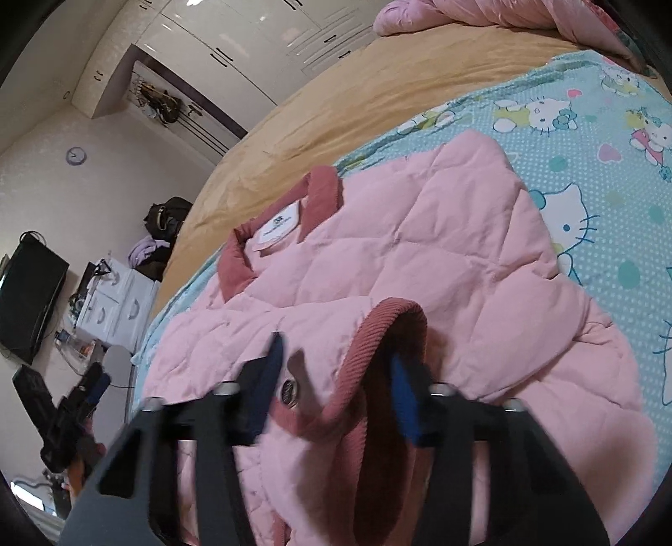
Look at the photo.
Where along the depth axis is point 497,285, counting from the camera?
approx. 0.130 m
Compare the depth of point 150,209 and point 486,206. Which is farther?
point 150,209
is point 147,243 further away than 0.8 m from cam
yes
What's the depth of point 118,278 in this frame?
approx. 1.227 m
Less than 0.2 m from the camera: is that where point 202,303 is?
no
